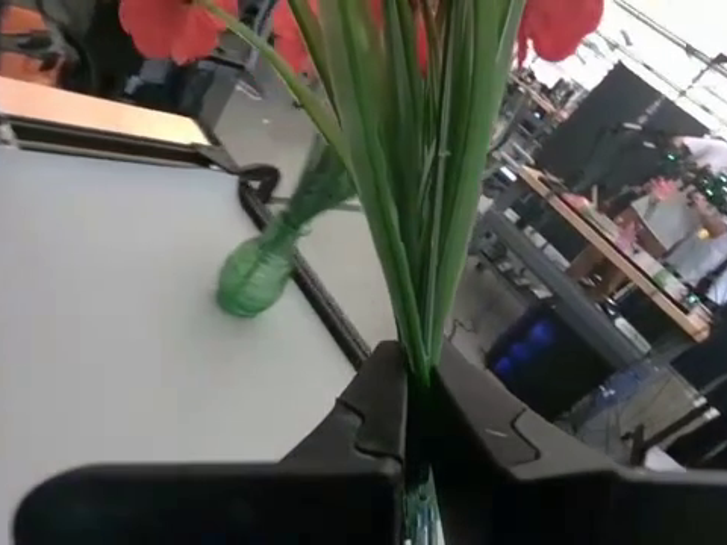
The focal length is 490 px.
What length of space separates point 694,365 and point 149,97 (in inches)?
121.07

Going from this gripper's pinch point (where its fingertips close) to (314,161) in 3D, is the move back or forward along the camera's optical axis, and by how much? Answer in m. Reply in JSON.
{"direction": "forward", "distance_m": 0.356}

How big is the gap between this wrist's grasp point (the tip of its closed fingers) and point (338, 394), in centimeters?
47.0

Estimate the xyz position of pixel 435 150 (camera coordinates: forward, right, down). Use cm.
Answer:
(9.8, 1.4, -2.4)

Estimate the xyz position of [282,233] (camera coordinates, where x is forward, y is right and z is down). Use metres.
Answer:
(0.513, -0.084, -0.040)

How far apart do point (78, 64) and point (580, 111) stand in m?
2.759

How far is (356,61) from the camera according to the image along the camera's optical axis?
0.094 m

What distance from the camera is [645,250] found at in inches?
109.27

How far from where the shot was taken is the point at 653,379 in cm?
238.3

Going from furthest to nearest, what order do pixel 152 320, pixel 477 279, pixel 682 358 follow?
pixel 477 279, pixel 682 358, pixel 152 320

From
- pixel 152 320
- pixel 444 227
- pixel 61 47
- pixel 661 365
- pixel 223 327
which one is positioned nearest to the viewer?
pixel 444 227

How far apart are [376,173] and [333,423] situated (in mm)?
52

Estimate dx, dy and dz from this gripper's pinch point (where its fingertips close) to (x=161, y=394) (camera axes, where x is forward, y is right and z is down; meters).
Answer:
(0.325, -0.192, 0.089)

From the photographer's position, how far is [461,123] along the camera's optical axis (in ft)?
0.315

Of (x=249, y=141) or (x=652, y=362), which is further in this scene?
(x=249, y=141)

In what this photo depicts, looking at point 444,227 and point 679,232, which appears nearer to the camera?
point 444,227

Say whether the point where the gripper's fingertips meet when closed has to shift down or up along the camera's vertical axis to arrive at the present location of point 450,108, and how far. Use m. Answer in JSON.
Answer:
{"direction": "up", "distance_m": 0.051}

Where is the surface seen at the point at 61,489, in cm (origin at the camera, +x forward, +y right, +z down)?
(3.5, -2.1, 1.5)

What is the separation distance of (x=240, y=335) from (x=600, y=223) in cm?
254.7

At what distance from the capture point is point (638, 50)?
9.543 ft

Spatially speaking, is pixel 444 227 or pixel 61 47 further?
pixel 61 47

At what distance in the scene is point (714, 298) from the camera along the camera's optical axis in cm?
259.3

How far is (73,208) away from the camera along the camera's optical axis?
1.707 ft

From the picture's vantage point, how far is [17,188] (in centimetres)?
49.5

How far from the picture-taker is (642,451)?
2.565 meters

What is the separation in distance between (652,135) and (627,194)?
0.373 m

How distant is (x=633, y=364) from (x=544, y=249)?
845mm
